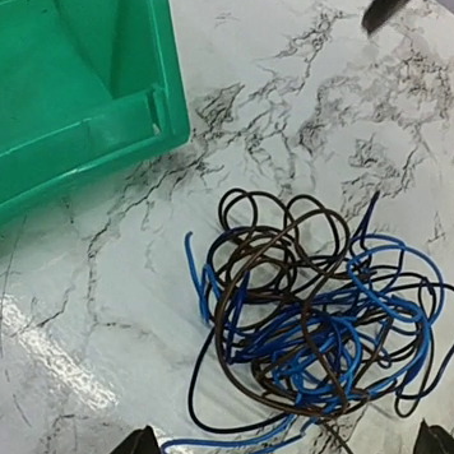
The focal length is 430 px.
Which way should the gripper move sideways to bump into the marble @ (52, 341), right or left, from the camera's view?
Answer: Left.
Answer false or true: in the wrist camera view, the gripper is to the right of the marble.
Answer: True.
